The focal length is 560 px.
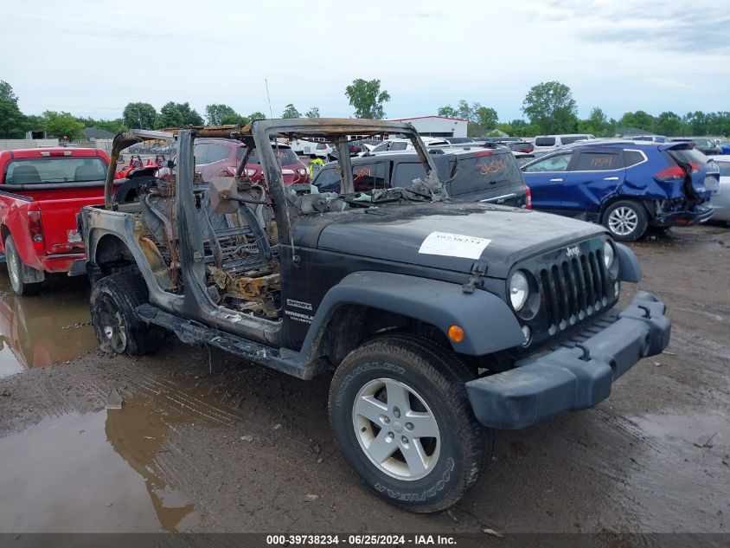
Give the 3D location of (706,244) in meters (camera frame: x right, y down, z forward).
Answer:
(5.78, -0.50, 9.50)

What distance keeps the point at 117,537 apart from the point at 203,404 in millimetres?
1443

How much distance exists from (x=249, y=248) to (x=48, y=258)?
293 cm

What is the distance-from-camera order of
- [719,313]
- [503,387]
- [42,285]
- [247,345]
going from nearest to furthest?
[503,387]
[247,345]
[719,313]
[42,285]

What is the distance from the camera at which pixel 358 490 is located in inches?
124

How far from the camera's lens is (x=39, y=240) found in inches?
250

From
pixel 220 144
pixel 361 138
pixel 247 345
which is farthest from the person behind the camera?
pixel 220 144

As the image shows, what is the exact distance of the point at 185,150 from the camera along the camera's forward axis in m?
4.14

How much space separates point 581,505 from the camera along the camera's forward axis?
2.97 meters

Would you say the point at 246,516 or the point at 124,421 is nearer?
the point at 246,516

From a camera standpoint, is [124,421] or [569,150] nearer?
[124,421]

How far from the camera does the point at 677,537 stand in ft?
8.95

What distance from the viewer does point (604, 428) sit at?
12.3ft

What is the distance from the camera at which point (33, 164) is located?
775 cm

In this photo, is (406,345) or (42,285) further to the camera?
(42,285)

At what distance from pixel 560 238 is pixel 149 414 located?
10.3 feet

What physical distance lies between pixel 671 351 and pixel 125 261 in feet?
17.2

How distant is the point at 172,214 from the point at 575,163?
802 cm

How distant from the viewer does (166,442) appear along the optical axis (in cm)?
375

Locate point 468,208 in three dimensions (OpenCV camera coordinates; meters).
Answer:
(0.72, -0.46, 3.89)

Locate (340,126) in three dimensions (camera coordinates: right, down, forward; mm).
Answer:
(-178, -1060, 4047)

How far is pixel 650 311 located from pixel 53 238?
6.10m

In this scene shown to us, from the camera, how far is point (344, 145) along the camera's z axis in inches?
182
